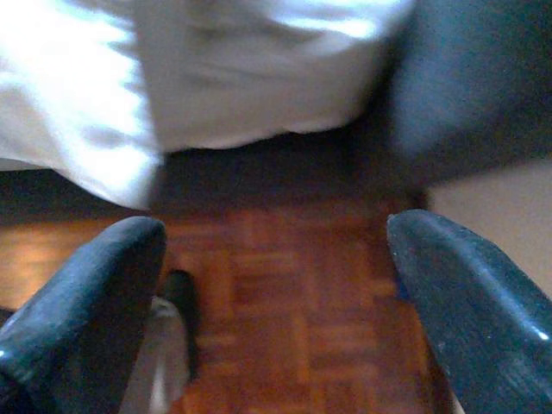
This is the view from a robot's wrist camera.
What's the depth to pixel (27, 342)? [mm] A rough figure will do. around 53 millimeters
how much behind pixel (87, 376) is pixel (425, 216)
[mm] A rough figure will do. around 27 millimeters
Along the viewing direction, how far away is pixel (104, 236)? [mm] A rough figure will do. around 77 millimeters
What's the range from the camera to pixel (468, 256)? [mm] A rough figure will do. around 68 millimeters
